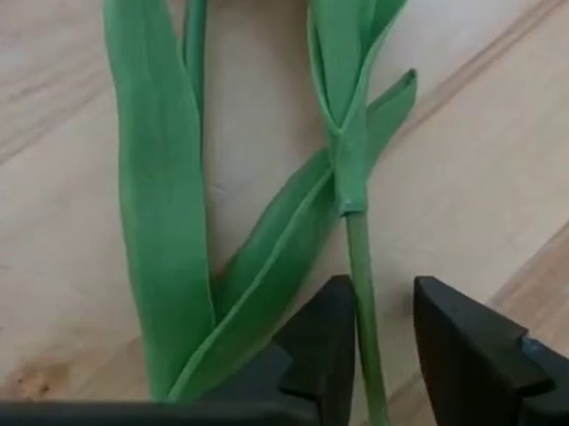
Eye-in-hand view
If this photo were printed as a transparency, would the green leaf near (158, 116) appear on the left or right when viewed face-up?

left

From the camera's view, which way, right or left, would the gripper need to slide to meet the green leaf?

left

